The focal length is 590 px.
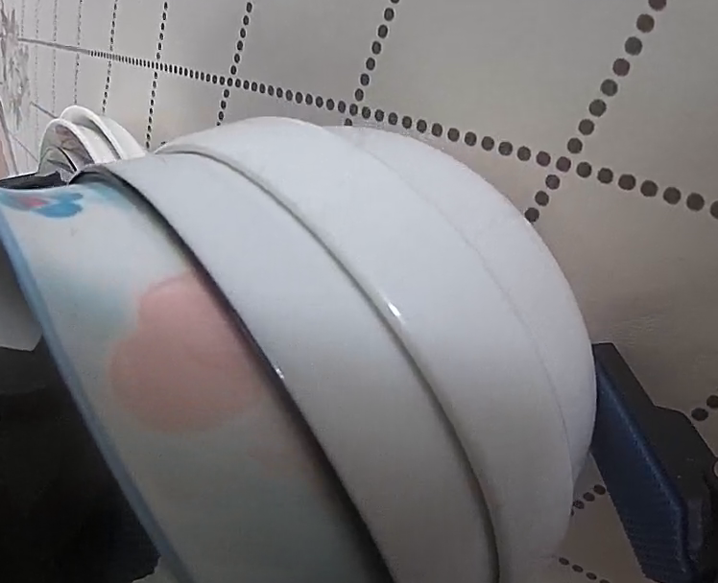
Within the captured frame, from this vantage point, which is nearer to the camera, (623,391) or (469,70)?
(623,391)

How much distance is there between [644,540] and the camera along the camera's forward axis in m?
0.078

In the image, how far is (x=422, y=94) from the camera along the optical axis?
131mm

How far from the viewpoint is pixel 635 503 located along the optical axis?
0.271 ft

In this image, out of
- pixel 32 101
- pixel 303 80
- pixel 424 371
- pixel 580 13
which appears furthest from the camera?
pixel 32 101

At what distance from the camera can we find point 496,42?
11.1 cm

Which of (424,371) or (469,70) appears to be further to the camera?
(469,70)

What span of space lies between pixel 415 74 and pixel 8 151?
67.3 cm

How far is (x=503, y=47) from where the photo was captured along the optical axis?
0.362 feet

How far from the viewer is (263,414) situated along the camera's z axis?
57 mm

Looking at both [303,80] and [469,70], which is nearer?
[469,70]

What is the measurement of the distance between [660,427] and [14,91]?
0.611m

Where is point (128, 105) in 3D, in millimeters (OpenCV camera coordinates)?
(-115, -87, 265)

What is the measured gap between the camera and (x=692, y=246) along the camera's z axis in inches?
3.80

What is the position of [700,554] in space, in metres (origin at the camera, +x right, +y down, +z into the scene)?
(0.044, 0.038, 0.065)

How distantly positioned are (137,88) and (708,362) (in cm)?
25.3

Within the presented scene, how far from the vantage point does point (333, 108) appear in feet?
0.511

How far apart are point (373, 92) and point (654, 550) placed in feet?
0.391

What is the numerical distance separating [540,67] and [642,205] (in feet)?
0.111

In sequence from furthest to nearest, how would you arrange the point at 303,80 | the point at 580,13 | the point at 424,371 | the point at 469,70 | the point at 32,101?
the point at 32,101 > the point at 303,80 > the point at 469,70 > the point at 580,13 > the point at 424,371

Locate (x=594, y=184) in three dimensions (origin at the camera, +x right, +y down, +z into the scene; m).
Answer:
(0.046, -0.020, 0.107)

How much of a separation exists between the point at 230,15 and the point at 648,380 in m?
0.163

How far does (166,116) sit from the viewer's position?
0.770ft
